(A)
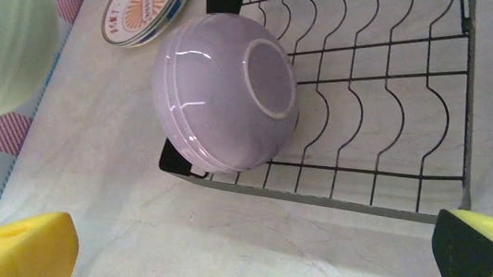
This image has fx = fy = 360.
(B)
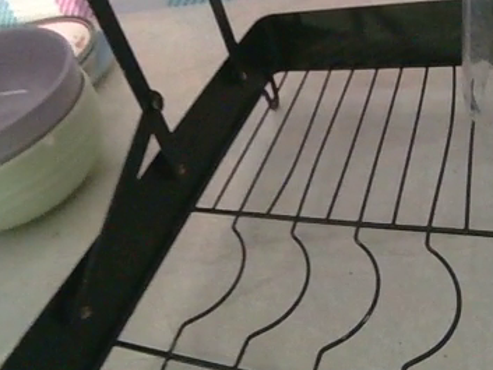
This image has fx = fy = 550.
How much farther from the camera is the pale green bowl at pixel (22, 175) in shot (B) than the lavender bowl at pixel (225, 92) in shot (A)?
68 millimeters
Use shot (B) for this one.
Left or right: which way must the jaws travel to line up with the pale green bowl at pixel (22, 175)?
left
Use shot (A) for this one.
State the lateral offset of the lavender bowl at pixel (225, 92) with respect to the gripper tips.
20 millimeters to the left
